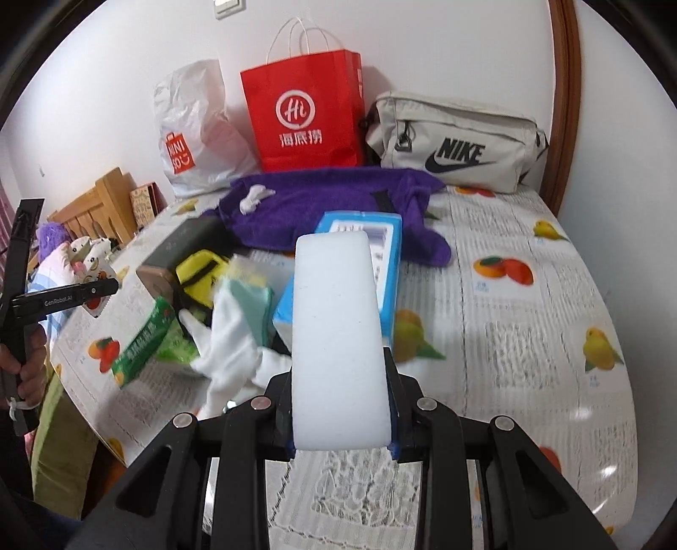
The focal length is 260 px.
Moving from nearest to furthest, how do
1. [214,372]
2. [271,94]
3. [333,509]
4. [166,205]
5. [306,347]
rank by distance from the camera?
1. [306,347]
2. [333,509]
3. [214,372]
4. [271,94]
5. [166,205]

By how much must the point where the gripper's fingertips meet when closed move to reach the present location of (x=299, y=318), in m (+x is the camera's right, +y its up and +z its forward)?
(-0.017, 0.025, -0.035)

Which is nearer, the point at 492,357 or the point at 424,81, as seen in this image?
the point at 492,357

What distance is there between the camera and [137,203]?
0.756 meters

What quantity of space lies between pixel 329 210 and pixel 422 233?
0.168 meters

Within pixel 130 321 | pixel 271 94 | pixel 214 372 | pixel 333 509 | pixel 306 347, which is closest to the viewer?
pixel 306 347

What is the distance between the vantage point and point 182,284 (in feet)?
0.791

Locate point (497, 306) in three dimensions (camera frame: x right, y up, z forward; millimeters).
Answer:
(165, -21, 245)

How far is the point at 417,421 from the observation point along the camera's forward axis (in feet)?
0.234

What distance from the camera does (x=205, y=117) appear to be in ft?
1.312

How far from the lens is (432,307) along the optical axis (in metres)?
0.256

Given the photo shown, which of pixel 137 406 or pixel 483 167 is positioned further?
pixel 483 167

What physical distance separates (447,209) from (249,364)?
1.221 feet

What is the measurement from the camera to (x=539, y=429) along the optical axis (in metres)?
0.148

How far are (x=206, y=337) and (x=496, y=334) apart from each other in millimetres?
269

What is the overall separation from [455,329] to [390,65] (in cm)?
56.7

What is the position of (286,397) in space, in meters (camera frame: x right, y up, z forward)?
(-0.019, -0.037, 0.080)

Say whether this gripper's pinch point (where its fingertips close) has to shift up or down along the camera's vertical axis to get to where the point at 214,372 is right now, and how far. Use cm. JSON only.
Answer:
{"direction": "down", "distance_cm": 3.0}

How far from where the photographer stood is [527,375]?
0.186 metres

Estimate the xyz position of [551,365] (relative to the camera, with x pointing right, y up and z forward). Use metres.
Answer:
(0.203, -0.076, 0.186)

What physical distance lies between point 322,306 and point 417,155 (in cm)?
44.6

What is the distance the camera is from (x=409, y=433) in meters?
0.066

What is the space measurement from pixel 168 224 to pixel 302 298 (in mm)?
547

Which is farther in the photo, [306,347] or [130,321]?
[130,321]

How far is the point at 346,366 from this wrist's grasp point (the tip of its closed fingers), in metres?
0.047

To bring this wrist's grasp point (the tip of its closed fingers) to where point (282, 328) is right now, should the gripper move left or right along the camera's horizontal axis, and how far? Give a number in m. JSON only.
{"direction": "left", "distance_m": 0.049}

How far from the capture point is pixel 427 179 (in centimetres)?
41.3
